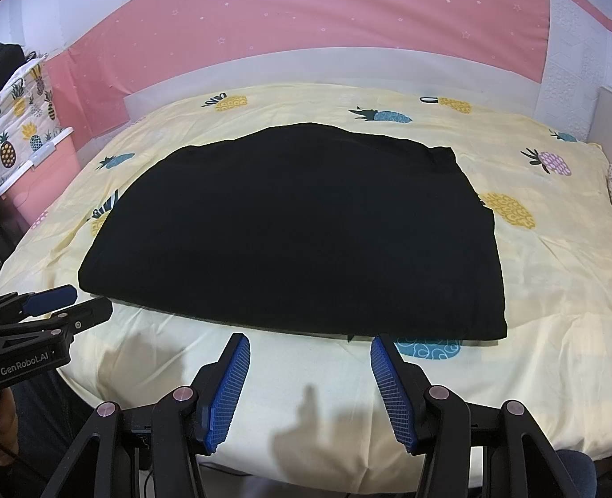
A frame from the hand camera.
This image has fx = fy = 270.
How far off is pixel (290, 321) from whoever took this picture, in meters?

0.233 meters

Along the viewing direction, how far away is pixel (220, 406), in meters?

0.071 meters

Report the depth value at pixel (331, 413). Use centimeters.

20.0 centimeters

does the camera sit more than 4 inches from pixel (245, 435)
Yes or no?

yes

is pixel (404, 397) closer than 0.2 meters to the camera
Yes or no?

yes

